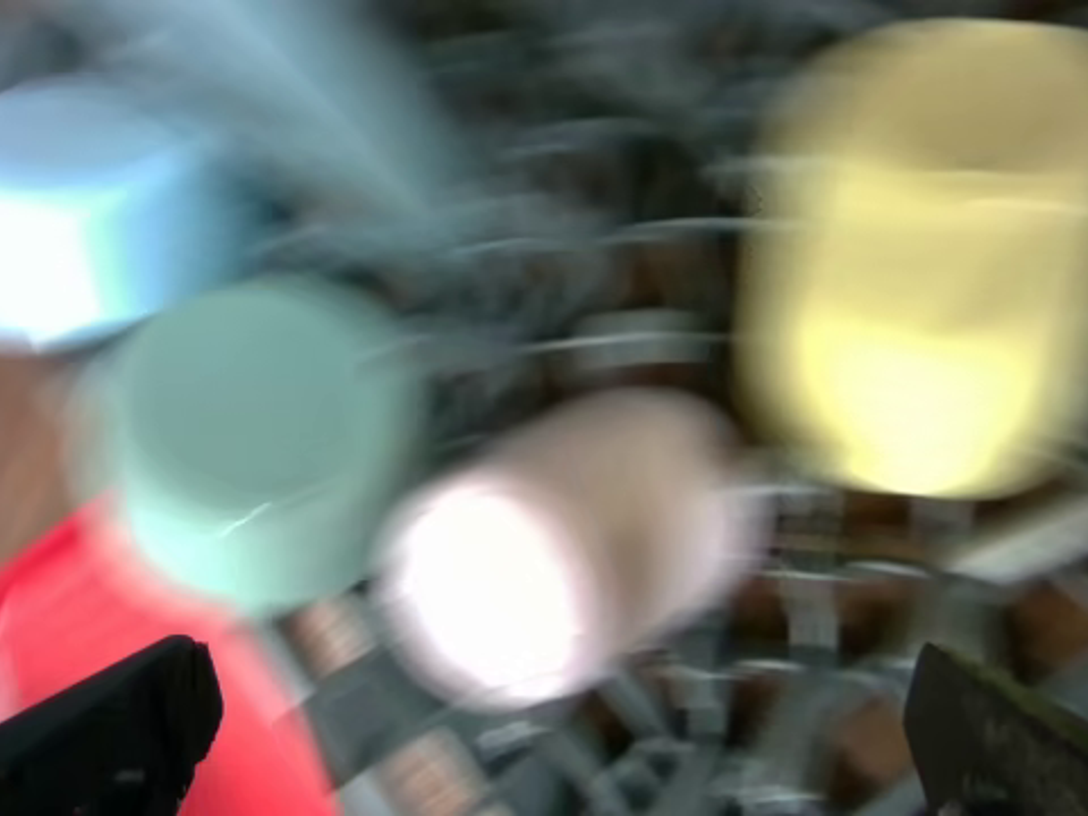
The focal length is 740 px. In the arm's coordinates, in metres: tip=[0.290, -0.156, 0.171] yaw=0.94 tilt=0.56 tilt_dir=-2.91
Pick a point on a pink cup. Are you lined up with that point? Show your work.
Pink cup: at (563, 556)
Going straight down, the gripper lands at: (775, 473)
Offset right in the image ≈ -0.027 m
Offset up in the image ≈ -0.004 m
Image right, in the arm's axes = (cos(yaw), sin(yaw)) = (cos(0.94), sin(0.94)) = (0.590, 0.808)
Image up, in the arm's axes = (-sin(yaw), cos(yaw)) = (-0.808, 0.590)
Move = offset right * image right + offset up * image up = -0.027 * (0.590, 0.808) + (-0.004) * (-0.808, 0.590) = (-0.013, -0.024) m
New position = tip + move = (0.290, -0.156) + (-0.013, -0.024) = (0.277, -0.180) m
Length of the move = sqrt((-0.013)^2 + (-0.024)^2) = 0.027 m
Lined up (within 0.02 m)? 0.027 >= 0.02, so no
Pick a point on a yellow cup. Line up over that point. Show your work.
Yellow cup: at (950, 250)
Going straight down, the gripper lands at: (775, 473)
Offset right in the image ≈ 0.048 m
Offset up in the image ≈ 0.065 m
Image right, in the arm's axes = (cos(yaw), sin(yaw)) = (cos(0.94), sin(0.94)) = (0.590, 0.808)
Image up, in the arm's axes = (-sin(yaw), cos(yaw)) = (-0.808, 0.590)
Move = offset right * image right + offset up * image up = 0.048 * (0.590, 0.808) + 0.065 * (-0.808, 0.590) = (-0.024, 0.077) m
New position = tip + move = (0.290, -0.156) + (-0.024, 0.077) = (0.266, -0.079) m
Length of the move = sqrt((-0.024)^2 + 0.077^2) = 0.081 m
Lined up already (within 0.02 m)? 0.081 >= 0.02, so no
